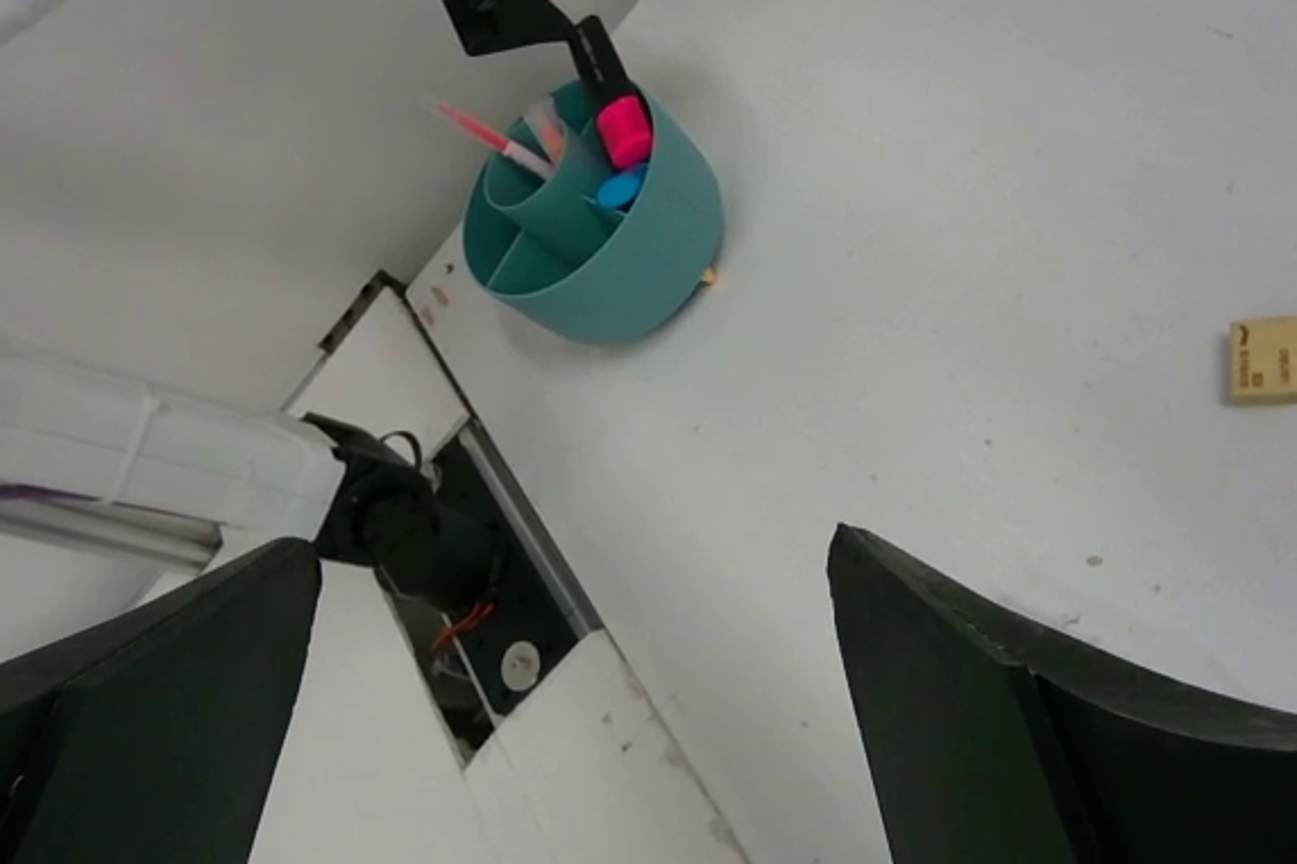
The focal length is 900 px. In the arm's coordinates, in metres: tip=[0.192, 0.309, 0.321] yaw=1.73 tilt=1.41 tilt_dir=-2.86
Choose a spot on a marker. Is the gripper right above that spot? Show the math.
Marker: at (626, 130)
Where the gripper would land: (1037, 765)
Offset right in the picture ≈ -0.108 m
Offset up in the picture ≈ 0.324 m
Picture right, in the arm's axes = (cos(yaw), sin(yaw)) = (cos(1.73), sin(1.73)) = (-0.159, 0.987)
Picture up, in the arm's axes = (-sin(yaw), cos(yaw)) = (-0.987, -0.159)
Move = offset right × picture right + offset up × picture up = -0.108 × (-0.159, 0.987) + 0.324 × (-0.987, -0.159) = (-0.303, -0.158) m
Target = tip + move = (0.192, 0.309) + (-0.303, -0.158) = (-0.111, 0.151) m
Distance to move = √((-0.303)² + (-0.158)²) = 0.342 m
Lined up (within 0.02 m)? 0.342 ≥ 0.02, so no
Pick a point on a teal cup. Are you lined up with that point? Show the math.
Teal cup: at (595, 273)
Where the gripper would land: (1037, 765)
Offset right in the picture ≈ -0.146 m
Offset up in the picture ≈ 0.257 m
Picture right, in the arm's axes = (cos(yaw), sin(yaw)) = (cos(1.73), sin(1.73)) = (-0.159, 0.987)
Picture up, in the arm's axes = (-sin(yaw), cos(yaw)) = (-0.987, -0.159)
Move = offset right × picture right + offset up × picture up = -0.146 × (-0.159, 0.987) + 0.257 × (-0.987, -0.159) = (-0.230, -0.185) m
Target = tip + move = (0.192, 0.309) + (-0.230, -0.185) = (-0.038, 0.124) m
Distance to move = √((-0.230)² + (-0.185)²) = 0.295 m
Lined up (within 0.02 m)? 0.295 ≥ 0.02, so no
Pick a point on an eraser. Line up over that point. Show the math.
Eraser: at (1266, 350)
Where the gripper would land: (1037, 765)
Offset right in the picture ≈ 0.123 m
Offset up in the picture ≈ 0.141 m
Picture right, in the arm's axes = (cos(yaw), sin(yaw)) = (cos(1.73), sin(1.73)) = (-0.159, 0.987)
Picture up, in the arm's axes = (-sin(yaw), cos(yaw)) = (-0.987, -0.159)
Move = offset right × picture right + offset up × picture up = 0.123 × (-0.159, 0.987) + 0.141 × (-0.987, -0.159) = (-0.159, 0.099) m
Target = tip + move = (0.192, 0.309) + (-0.159, 0.099) = (0.033, 0.408) m
Distance to move = √((-0.159)² + 0.099²) = 0.187 m
Lined up already (within 0.02 m)? 0.187 ≥ 0.02, so no
